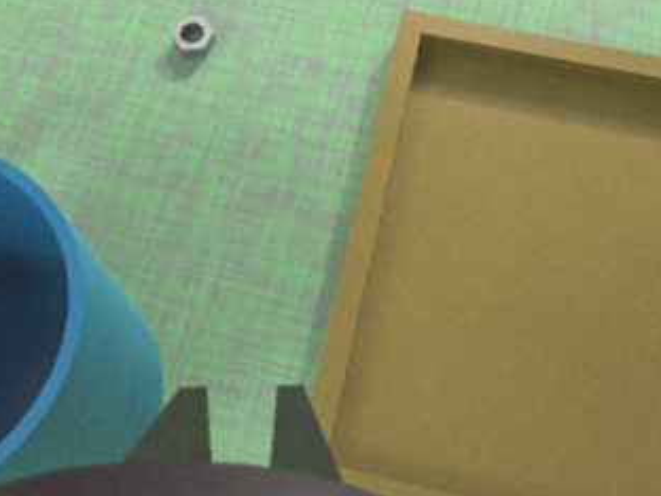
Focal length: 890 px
1. What's the camera depth reading for the nut near (193, 28) (centimetres)? Answer in a sentence.
The distance from the camera to the nut near (193, 28) is 30.7 centimetres.
2. How much distance separates the camera from the tray near (577, 304) (centimetres)? Answer in a sentence.
The tray near (577, 304) has a depth from the camera of 27.3 centimetres.
3. How far off is the nut near (193, 28) from the tray near (577, 304) (centimetres)? Answer in a sentence.
From the tray near (577, 304) to the nut near (193, 28) it is 15.9 centimetres.
4. Work out how far the spot at pixel (657, 340) is from the spot at pixel (503, 179). Use centimetres. Reply in plain English.
Straight-line distance, the spot at pixel (657, 340) to the spot at pixel (503, 179): 6.8 centimetres.
5. Report the depth value at the spot at pixel (376, 193). Use centimetres. Answer in a sentence.
The z-distance from the camera to the spot at pixel (376, 193) is 27.3 centimetres.
